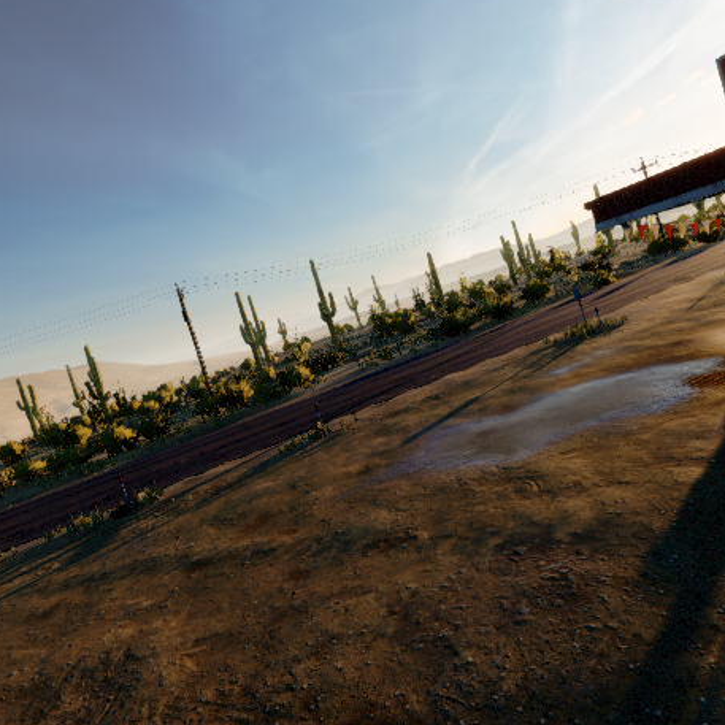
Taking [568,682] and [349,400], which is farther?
[349,400]

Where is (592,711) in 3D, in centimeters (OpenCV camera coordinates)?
(201, 303, 458)

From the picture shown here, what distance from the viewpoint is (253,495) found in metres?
13.7

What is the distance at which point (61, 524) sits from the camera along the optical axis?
668 inches

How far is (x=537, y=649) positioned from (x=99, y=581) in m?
9.78

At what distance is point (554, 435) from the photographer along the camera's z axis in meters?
11.1

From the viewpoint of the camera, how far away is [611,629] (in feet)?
17.6

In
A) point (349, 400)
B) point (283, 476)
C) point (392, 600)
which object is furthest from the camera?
point (349, 400)

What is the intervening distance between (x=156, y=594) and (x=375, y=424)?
8.51 m

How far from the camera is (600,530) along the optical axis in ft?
23.2

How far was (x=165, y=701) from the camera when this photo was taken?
6.70 metres

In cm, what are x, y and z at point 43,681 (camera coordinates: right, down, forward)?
(-484, 483, 812)

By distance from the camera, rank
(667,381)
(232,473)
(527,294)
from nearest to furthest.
(667,381) < (232,473) < (527,294)

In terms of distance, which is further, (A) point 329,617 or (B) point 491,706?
(A) point 329,617

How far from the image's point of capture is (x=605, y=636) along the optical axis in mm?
5299

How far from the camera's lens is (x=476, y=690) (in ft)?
17.1

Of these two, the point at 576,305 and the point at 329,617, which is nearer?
the point at 329,617

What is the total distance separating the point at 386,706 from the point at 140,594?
657 centimetres

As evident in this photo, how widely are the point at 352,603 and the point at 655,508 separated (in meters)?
4.45

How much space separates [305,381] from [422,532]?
22.4 metres

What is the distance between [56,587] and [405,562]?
867cm

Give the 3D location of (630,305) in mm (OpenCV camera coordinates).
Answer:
(12651, -2725, 23577)

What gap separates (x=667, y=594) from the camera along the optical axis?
18.3 ft
